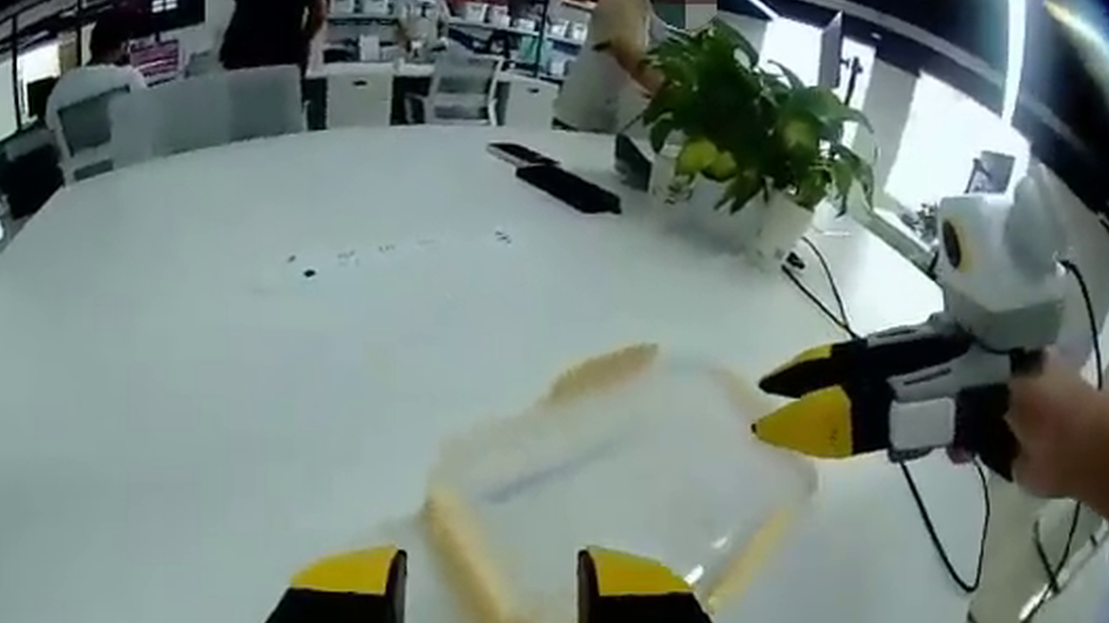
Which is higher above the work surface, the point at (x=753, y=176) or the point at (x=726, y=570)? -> The point at (x=753, y=176).
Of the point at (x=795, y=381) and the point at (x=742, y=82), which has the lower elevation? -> The point at (x=795, y=381).
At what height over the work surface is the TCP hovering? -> ~84mm.
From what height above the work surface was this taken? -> ~202mm.
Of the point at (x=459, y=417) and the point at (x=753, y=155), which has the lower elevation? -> The point at (x=459, y=417).
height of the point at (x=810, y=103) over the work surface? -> ~251mm.
